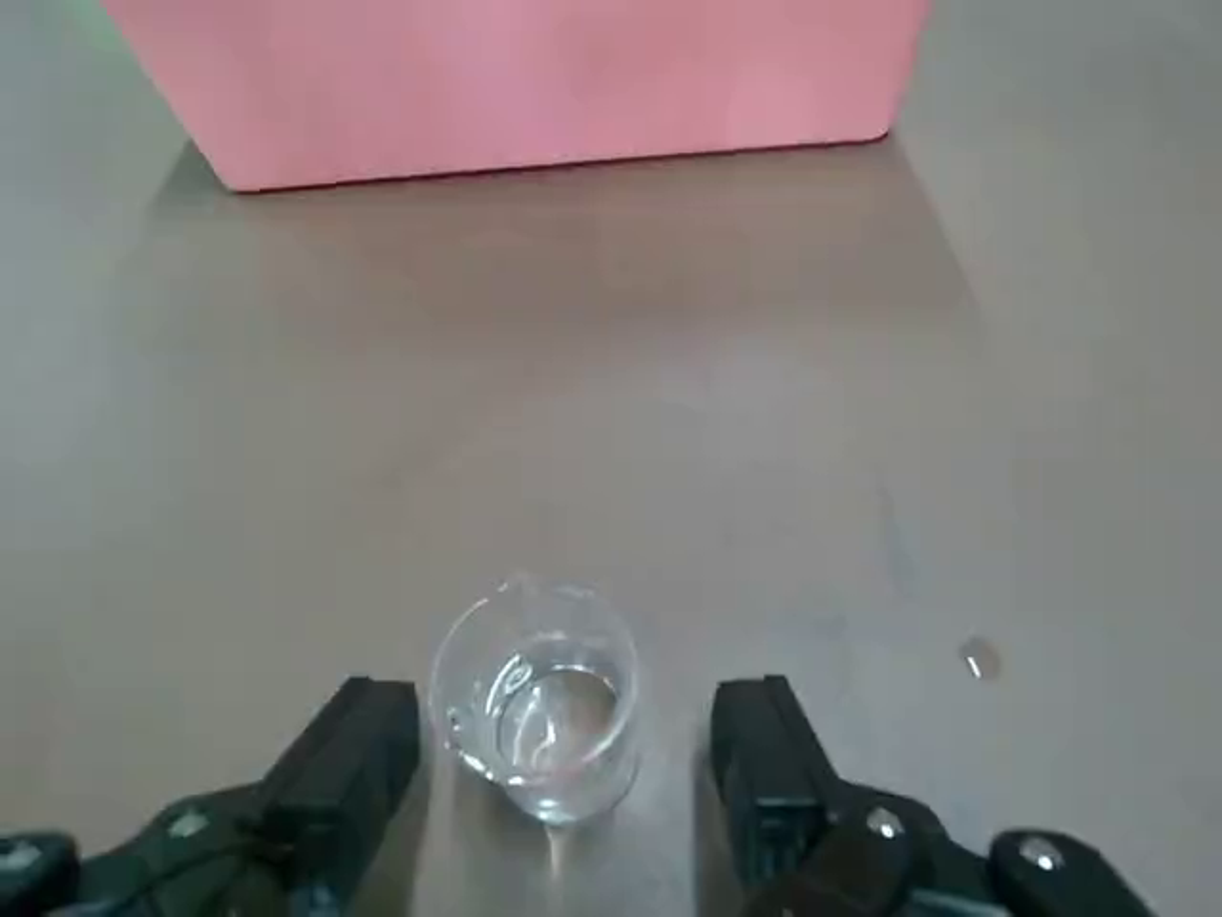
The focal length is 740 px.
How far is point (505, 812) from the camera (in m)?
0.166
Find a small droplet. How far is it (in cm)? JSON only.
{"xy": [978, 654], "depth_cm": 17.9}
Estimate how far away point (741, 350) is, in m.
0.248
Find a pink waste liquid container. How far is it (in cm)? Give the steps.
Position in the image: (291, 90)
Opposite edges: (165, 95), (900, 95)
Size in pixels = 900 − 165 = 735 px
Real size ≈ 29.5 cm
Distance = focal length × real size ÷ size in pixels = 740 × 29.5 ÷ 735 = 29.7 cm
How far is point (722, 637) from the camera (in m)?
0.187
